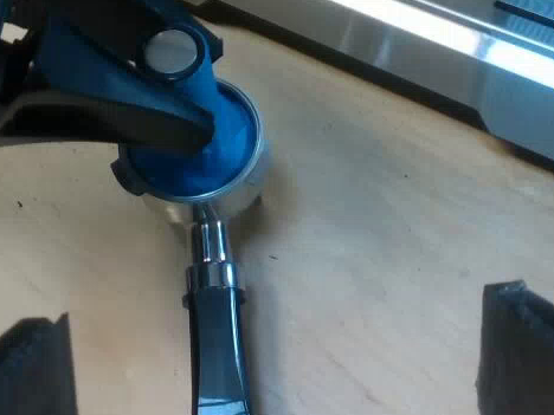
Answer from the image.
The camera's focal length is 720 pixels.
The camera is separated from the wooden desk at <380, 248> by 0.330 m.
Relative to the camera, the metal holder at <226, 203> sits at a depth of 0.289 m.
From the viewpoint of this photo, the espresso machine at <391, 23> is 0.330 m away.
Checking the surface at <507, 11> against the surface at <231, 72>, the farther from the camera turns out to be the surface at <231, 72>.
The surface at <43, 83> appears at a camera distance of 0.200 m.
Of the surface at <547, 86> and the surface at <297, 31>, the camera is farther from the surface at <297, 31>.
